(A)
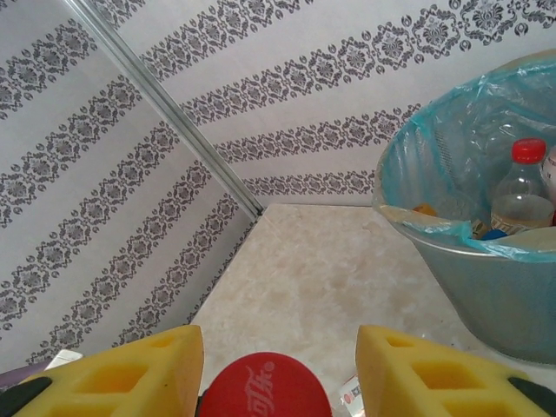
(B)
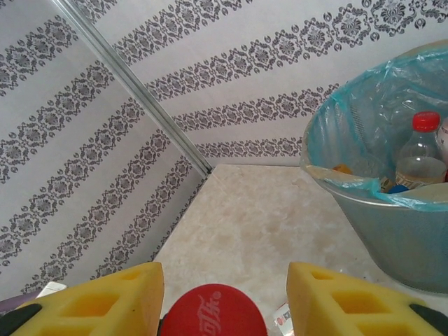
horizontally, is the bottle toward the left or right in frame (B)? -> right
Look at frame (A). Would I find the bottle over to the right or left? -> right
